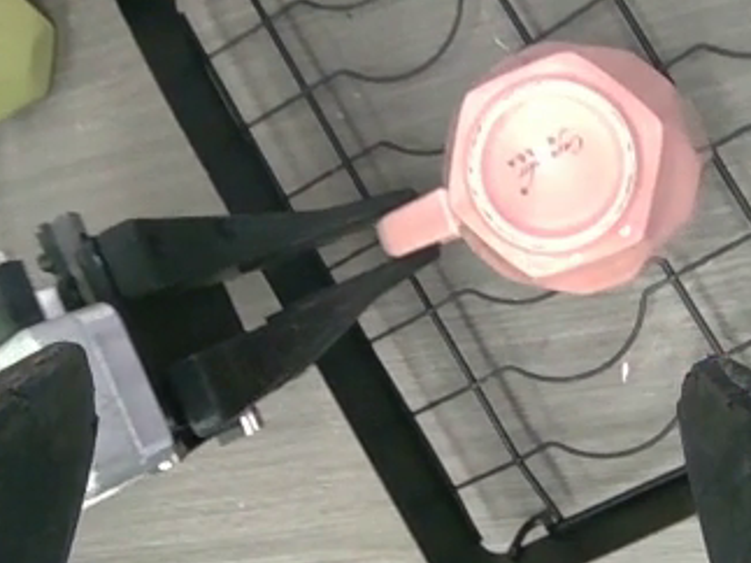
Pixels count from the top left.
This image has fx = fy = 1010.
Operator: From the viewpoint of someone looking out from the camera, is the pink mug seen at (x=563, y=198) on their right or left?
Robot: right
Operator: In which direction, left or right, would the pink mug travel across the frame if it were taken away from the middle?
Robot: right
